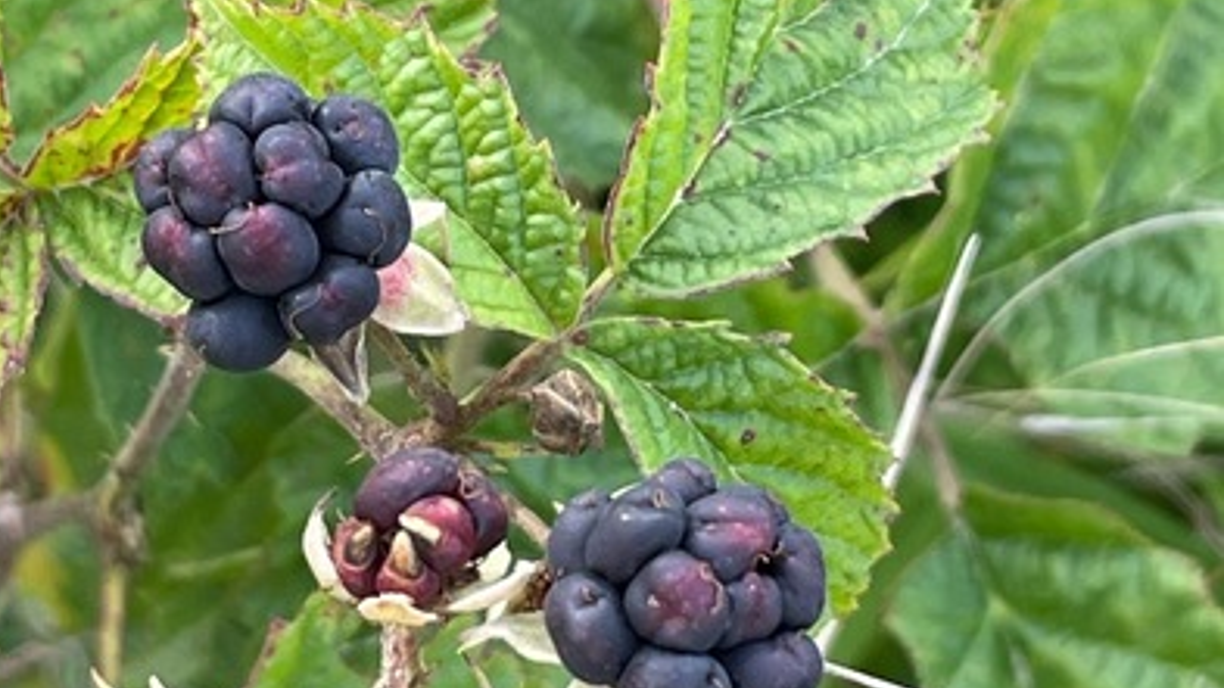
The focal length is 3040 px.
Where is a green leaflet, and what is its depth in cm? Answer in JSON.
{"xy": [792, 54], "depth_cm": 20.3}
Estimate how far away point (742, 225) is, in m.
0.200
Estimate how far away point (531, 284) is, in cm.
19.8
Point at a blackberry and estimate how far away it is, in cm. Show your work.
Position in the image: (272, 219)
Edge pixels: (216, 365), (328, 98)
Size in the image = √((328 - 216)² + (365 - 98)²) = 290 px
Real size ≈ 1.6 cm
Distance from the camera = focal length × real size / size in the image = 3040 × 1.6 / 290 = 16.8 cm
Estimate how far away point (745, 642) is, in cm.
16.1
